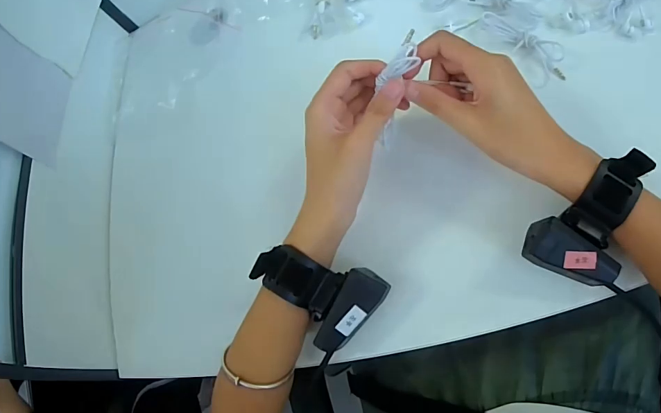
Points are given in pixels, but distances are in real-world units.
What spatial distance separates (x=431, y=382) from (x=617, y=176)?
0.298 meters

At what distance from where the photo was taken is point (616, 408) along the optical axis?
31.4 centimetres

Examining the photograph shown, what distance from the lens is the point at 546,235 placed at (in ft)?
0.822

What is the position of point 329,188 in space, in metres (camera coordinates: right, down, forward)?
(0.000, -0.012, 0.283)

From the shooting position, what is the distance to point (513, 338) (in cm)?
39.5

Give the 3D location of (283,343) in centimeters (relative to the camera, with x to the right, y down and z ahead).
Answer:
(-3.8, 10.1, 30.7)

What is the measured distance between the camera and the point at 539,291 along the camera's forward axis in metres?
0.290

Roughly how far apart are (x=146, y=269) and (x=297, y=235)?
0.255 meters

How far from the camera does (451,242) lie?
0.323 m

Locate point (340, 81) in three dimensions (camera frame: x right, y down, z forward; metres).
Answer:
(0.006, -0.089, 0.296)

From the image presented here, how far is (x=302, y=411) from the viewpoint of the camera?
38.4 cm

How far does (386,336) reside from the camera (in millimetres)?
328

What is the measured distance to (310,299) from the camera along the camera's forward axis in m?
0.302

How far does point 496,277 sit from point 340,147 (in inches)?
6.02

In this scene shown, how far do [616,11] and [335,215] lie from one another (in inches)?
12.54

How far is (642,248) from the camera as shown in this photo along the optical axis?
228 millimetres
